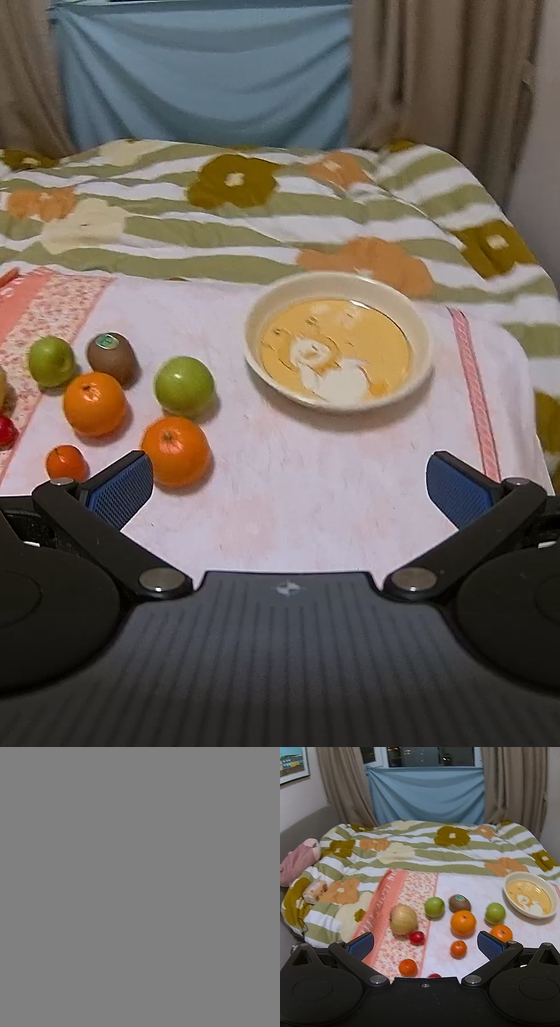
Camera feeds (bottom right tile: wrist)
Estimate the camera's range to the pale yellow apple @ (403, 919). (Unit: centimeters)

35.0 centimeters.

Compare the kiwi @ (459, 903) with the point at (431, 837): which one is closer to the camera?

The kiwi @ (459, 903).

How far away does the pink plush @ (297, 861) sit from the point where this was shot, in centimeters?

82.0 centimeters from the camera.

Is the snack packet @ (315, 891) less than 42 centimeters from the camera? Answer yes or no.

no

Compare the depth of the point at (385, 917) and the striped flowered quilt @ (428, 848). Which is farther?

The striped flowered quilt @ (428, 848).

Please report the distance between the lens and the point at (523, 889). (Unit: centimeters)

Roughly 45.2 centimeters from the viewpoint.

